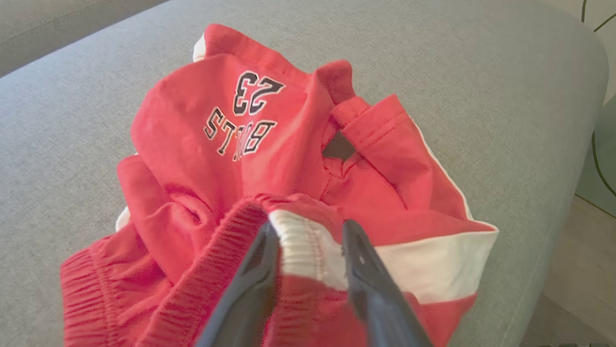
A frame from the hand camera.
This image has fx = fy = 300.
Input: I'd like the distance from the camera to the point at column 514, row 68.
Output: It's roughly 32.9 centimeters from the lens.
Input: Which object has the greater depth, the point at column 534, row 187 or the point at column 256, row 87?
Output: The point at column 534, row 187 lies farther out.
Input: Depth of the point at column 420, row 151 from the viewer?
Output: The point at column 420, row 151 sits about 16.9 centimeters away.
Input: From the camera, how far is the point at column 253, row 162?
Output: I'd say 16.3 centimeters.
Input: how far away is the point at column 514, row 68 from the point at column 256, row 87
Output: Approximately 30.3 centimeters.
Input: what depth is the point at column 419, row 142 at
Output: That's 17.3 centimeters.
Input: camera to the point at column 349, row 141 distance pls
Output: Maybe 18.5 centimeters.
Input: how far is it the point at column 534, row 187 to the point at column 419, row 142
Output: 14.3 centimeters or so.
